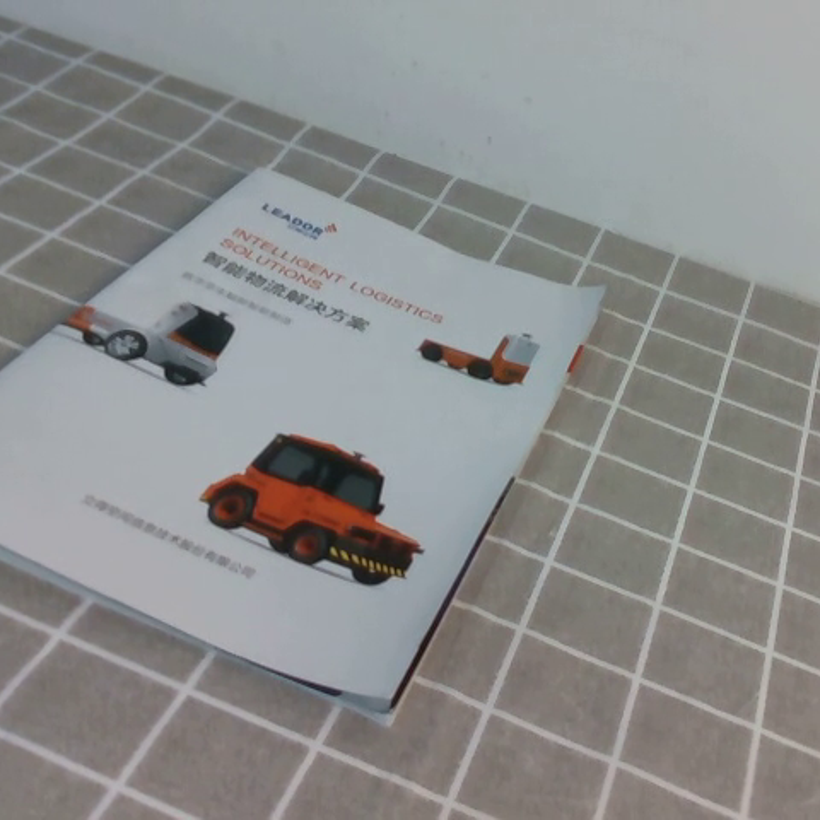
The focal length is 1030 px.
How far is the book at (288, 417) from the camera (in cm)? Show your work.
True size ≈ 20.9 cm
Edge pixels: (62, 322), (497, 505)
Size in the image = √((497 - 62)² + (505 - 322)²) = 472 px
Distance from the camera = focal length · true size / size in the image = 1030 · 20.9 / 472 = 45.6 cm
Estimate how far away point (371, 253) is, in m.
0.561
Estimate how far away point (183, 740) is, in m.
0.338
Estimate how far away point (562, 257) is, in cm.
60.6
